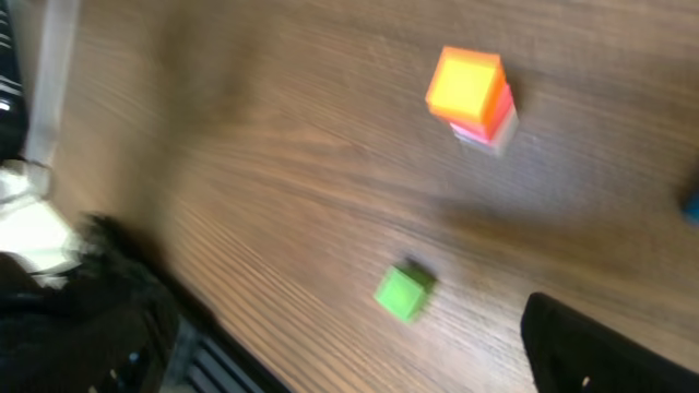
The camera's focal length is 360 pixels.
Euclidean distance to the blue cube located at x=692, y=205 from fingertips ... 19.7 cm
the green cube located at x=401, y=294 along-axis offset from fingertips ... 10.1 cm
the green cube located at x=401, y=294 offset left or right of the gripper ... right by 2.8 cm
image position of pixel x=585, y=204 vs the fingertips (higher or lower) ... higher
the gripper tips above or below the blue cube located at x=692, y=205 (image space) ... below
